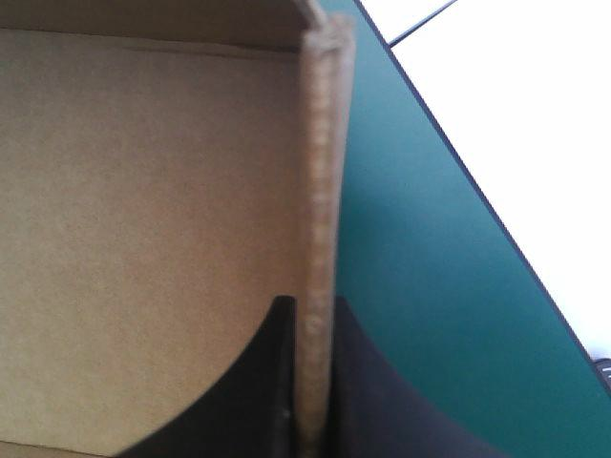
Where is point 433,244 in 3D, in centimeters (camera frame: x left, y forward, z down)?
(-6.0, 21.8, 1.8)

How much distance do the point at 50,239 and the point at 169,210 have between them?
5.4 cm

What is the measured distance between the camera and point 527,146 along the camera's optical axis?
0.807 feet

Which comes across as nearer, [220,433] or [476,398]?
[220,433]

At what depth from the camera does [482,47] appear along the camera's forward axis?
0.791ft

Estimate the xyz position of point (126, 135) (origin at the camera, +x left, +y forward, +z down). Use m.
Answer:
(0.073, 0.194, -0.029)

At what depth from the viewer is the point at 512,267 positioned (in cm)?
21.9

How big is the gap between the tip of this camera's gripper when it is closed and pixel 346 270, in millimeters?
100

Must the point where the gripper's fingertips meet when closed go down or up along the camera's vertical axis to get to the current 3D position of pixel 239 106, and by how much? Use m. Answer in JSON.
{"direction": "up", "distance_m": 0.072}

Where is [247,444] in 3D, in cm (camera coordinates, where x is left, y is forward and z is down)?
(0.7, 6.1, 3.1)

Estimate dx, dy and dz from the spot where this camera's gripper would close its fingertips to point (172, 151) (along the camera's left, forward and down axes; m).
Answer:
(0.055, 0.071, -0.055)

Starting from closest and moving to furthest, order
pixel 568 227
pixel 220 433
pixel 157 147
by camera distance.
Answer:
pixel 220 433, pixel 157 147, pixel 568 227

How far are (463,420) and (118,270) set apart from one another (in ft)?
0.573

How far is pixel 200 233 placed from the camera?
0.196 metres

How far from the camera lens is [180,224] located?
19.6 centimetres

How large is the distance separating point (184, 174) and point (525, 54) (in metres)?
0.179

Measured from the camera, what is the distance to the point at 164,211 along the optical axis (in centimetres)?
19.6

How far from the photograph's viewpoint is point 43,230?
20.2 cm

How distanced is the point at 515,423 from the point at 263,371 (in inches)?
7.69

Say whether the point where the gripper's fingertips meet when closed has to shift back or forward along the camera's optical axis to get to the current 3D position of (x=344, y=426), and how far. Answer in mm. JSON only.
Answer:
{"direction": "back", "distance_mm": 55}

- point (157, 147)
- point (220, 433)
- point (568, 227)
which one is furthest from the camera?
point (568, 227)

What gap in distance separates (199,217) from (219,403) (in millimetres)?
129

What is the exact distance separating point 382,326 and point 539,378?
0.078m

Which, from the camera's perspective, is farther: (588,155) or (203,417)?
(588,155)

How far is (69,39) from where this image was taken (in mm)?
192

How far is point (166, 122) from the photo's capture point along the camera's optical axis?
19.2 cm

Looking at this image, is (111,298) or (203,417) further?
(111,298)
